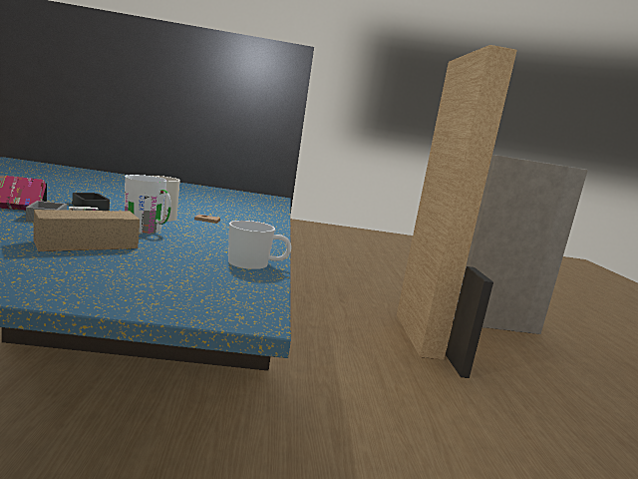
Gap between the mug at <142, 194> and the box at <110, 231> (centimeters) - 6.1cm
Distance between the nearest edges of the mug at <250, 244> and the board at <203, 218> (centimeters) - 29.9cm
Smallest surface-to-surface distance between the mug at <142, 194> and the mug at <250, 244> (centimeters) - 18.4cm
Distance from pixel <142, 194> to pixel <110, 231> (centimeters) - 15.8cm
